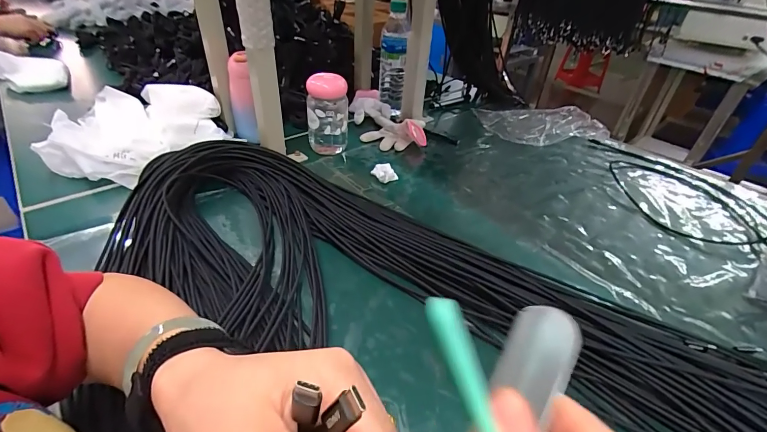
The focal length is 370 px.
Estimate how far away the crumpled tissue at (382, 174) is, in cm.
61.4
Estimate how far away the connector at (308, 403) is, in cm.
12.2
